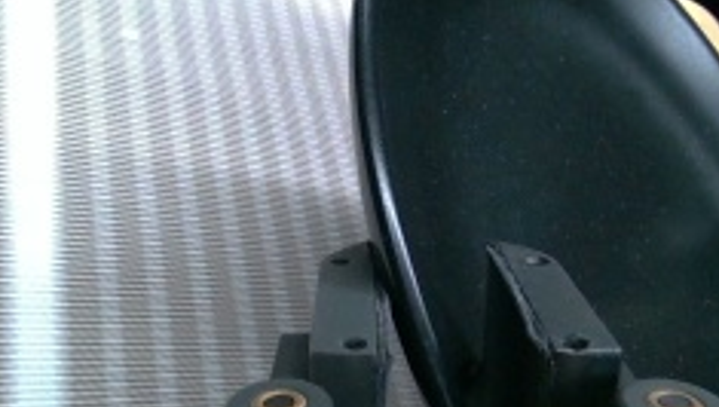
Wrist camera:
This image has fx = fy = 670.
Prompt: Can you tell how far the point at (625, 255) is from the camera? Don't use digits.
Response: nineteen centimetres

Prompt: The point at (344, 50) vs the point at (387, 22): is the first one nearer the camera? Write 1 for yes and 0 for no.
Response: 0

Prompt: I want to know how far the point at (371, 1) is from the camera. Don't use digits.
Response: thirteen centimetres

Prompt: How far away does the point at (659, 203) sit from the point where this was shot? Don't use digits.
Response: twenty centimetres

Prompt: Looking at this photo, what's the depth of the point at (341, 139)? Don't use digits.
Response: twenty-six centimetres

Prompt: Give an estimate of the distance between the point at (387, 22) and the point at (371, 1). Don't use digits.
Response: two centimetres

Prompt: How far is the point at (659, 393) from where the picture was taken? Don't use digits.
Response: seven centimetres

